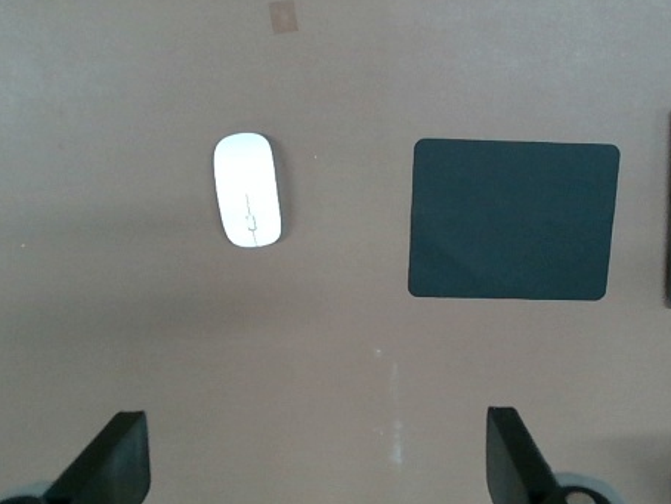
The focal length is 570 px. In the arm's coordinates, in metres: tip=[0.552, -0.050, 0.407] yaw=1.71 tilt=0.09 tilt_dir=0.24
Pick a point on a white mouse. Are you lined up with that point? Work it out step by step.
White mouse: pixel (244, 173)
Where the gripper would land: (342, 192)
Error right in the image ~ -0.094 m
Error up in the image ~ 0.023 m
Image right, in the arm's axes = (cos(yaw), sin(yaw)) = (cos(1.71), sin(1.71)) = (-0.139, 0.990)
Image up, in the arm's axes = (-sin(yaw), cos(yaw)) = (-0.990, -0.139)
Move = error right * image right + error up * image up = -0.094 * (-0.139, 0.990) + 0.023 * (-0.990, -0.139) = (-0.010, -0.096) m
New position = tip + move = (0.552, -0.050) + (-0.010, -0.096) = (0.542, -0.146) m
Distance to move = sqrt((-0.010)**2 + (-0.096)**2) = 0.097 m
Lined up (within 0.02 m)? 0.097 >= 0.02, so no
